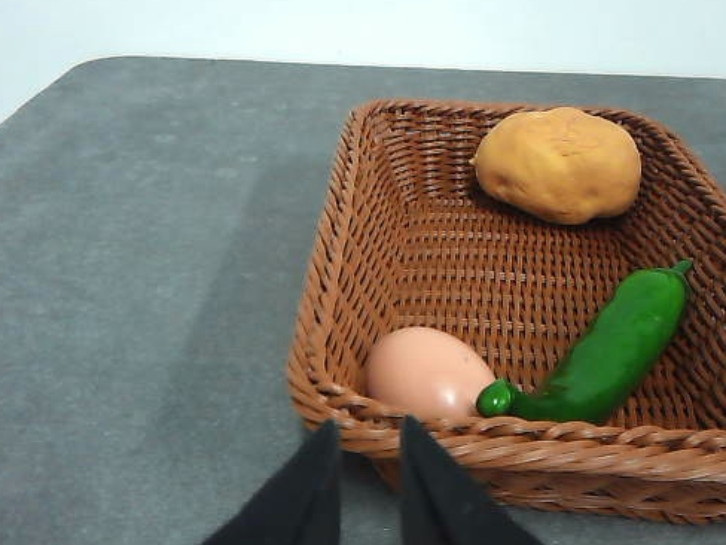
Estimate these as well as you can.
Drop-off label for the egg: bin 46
Taking 100 millimeters as the threshold, is the green pepper located at (606, 350) beyond it from the camera? Answer yes or no. Answer: yes
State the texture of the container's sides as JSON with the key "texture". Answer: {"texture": "woven"}
how about the grey table located at (94, 306), is it farther than 700 millimeters from the camera
Answer yes or no. Answer: no
How far do you reckon the surface at (585, 17) is from the green pepper located at (606, 350) (mm)? Just the number. Answer: 523
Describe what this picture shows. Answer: A brown basket on a grey surface holds an egg, a green pepper and a lumpy yellow-orange item, with dark gripper tips at the bottom edge.
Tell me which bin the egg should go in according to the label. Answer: The egg should go in bin 46.
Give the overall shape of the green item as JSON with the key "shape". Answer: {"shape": "long and slightly curved"}
